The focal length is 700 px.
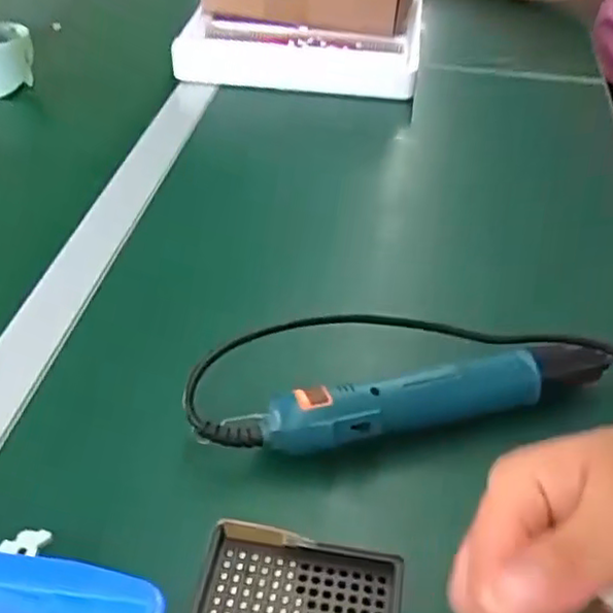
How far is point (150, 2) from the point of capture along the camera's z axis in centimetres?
137.5

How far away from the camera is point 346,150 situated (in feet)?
2.452

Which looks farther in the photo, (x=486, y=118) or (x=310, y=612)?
(x=486, y=118)

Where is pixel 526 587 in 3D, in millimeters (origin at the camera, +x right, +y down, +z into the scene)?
(65, 83, 200)

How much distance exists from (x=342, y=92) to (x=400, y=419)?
1.483 feet

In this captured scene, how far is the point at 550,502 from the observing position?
0.756 ft

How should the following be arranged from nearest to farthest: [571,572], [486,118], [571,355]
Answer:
[571,572]
[571,355]
[486,118]

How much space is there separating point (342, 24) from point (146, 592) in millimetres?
654

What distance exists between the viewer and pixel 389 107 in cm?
73.1

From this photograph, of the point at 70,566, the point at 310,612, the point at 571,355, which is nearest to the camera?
the point at 70,566

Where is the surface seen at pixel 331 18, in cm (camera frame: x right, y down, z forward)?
(2.6, -30.0, 76.3)

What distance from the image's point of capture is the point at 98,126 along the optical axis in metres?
0.802

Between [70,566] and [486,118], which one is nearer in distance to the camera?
[70,566]

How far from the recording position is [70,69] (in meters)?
0.779

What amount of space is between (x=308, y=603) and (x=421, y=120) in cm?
54.4

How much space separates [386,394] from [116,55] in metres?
1.228

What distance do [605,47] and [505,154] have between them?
1.043 ft

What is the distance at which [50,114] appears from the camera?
2.616ft

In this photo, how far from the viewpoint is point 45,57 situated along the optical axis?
77.1 cm

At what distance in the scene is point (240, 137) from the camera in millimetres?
747

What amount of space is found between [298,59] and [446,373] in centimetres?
45.3

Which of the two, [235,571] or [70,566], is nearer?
[70,566]

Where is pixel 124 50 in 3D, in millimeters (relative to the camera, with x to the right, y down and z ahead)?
(-355, -493, 1410)
